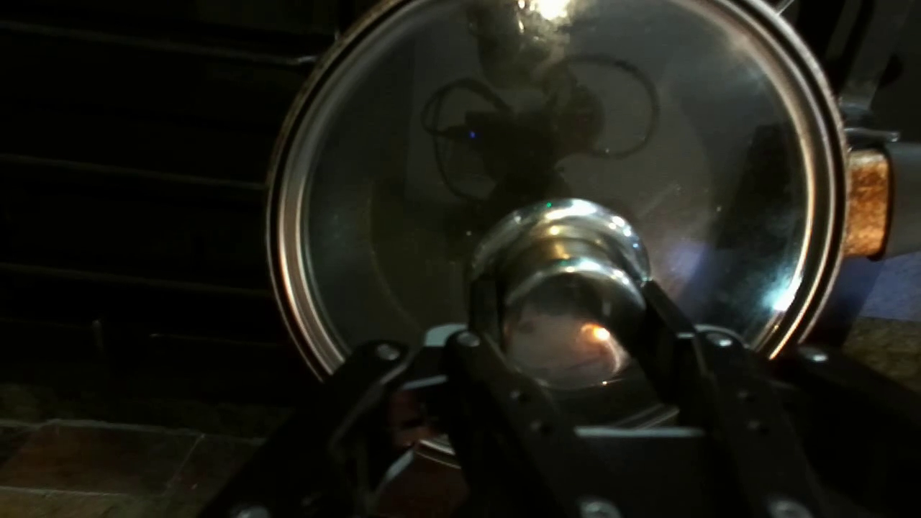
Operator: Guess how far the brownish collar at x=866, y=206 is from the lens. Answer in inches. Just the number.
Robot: 7.0
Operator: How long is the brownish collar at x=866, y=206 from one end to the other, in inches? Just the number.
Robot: 1.5
